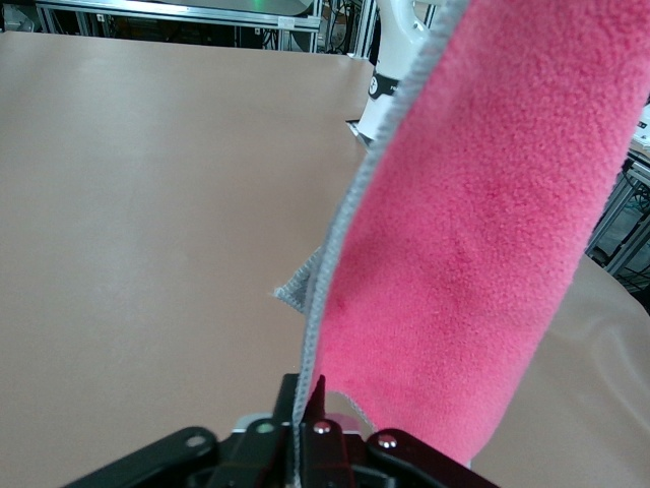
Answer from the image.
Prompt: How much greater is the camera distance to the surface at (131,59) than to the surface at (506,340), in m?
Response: 0.907 meters

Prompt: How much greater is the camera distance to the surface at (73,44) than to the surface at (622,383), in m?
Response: 0.632 meters

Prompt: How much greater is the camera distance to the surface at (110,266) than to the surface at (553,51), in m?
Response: 0.378 meters

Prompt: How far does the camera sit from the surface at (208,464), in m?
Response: 0.106 meters

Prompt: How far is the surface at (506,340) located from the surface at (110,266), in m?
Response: 0.491 meters

